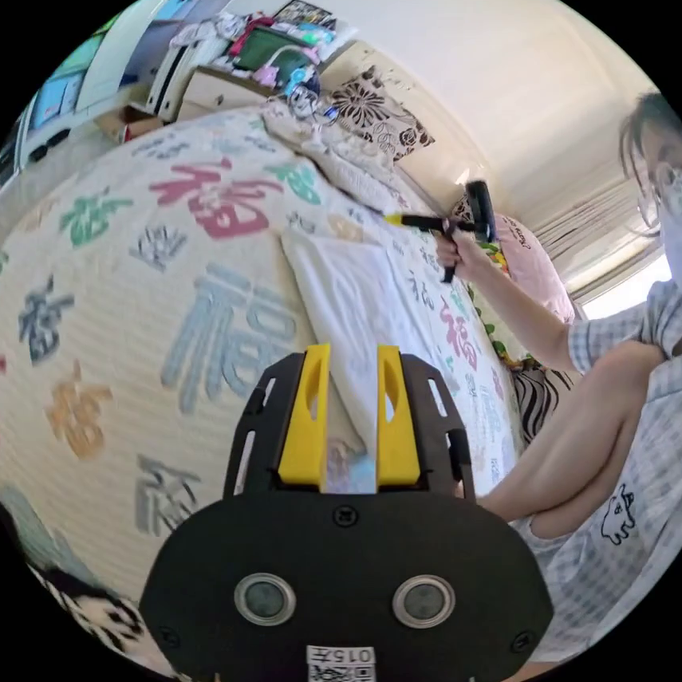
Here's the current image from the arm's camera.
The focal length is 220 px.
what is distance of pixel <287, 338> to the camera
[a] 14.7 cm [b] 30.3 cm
[b] 30.3 cm
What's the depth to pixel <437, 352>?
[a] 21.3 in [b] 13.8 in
[a] 21.3 in
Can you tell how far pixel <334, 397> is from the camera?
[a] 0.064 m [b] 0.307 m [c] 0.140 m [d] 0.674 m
[b] 0.307 m
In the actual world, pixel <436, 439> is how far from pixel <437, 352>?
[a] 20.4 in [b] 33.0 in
[a] 20.4 in
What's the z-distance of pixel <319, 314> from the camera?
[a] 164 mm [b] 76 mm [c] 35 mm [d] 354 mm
[d] 354 mm
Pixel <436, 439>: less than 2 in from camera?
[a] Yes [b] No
[b] No
